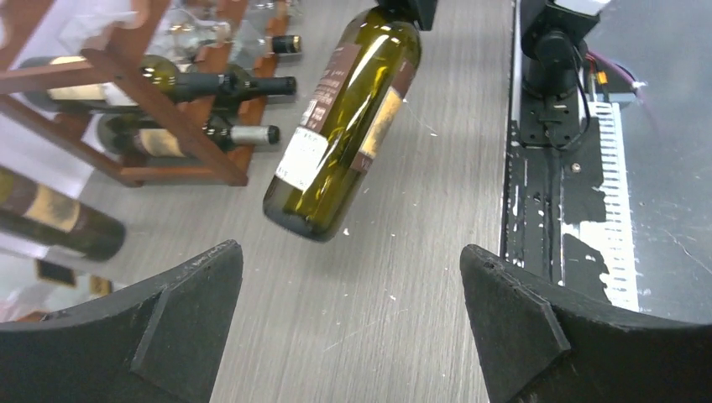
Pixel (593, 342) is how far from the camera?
About 62 mm from the camera.
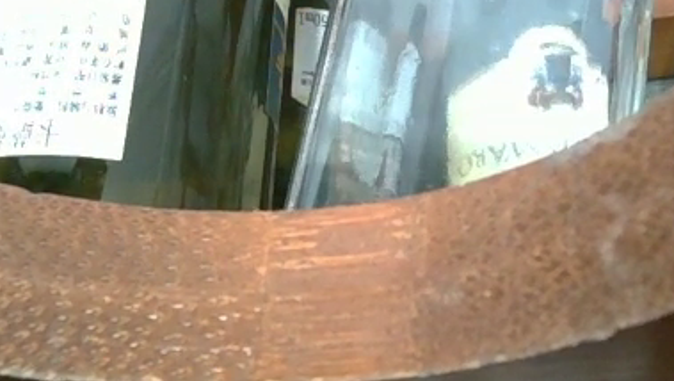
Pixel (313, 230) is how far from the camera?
About 67 mm from the camera.
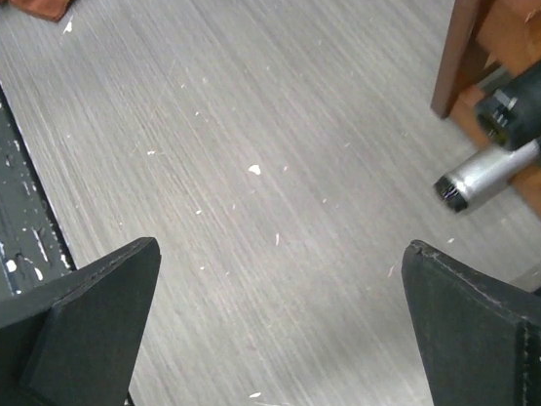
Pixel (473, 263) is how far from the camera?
About 311 mm from the camera.
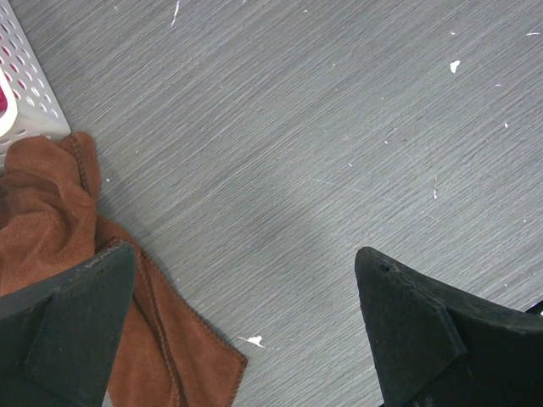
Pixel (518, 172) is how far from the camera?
About 302 mm from the camera.
